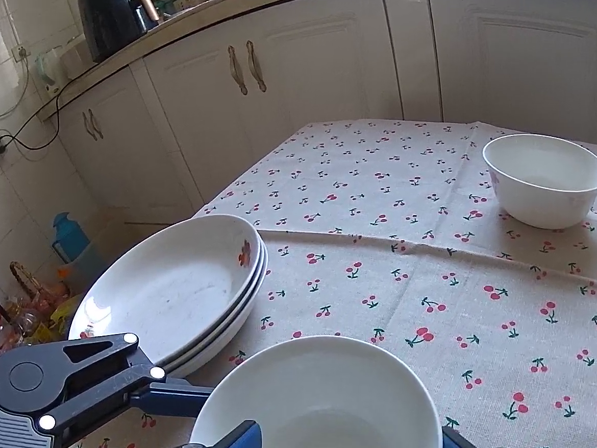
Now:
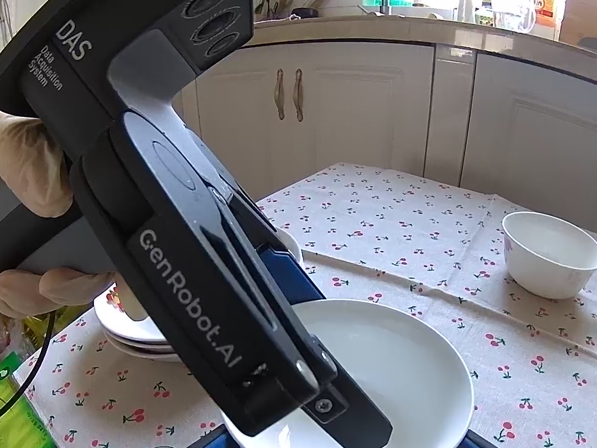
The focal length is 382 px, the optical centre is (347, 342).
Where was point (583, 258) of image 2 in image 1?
[584, 177]
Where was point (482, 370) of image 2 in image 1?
[483, 332]
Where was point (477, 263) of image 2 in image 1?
[466, 203]
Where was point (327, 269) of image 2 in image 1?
[300, 246]
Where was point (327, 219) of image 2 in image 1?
[297, 190]
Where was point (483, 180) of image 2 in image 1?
[467, 108]
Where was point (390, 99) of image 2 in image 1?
[348, 47]
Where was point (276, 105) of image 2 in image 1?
[236, 82]
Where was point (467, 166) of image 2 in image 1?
[446, 95]
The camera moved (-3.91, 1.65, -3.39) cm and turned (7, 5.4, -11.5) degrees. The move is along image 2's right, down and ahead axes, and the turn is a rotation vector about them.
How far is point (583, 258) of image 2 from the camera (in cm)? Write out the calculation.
In image 1: (584, 177)
Lens distortion: too large to triangulate
Depth ≈ 33.1 cm
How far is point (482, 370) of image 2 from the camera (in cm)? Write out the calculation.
In image 1: (483, 332)
Lens distortion: too large to triangulate
Depth ≈ 27.0 cm
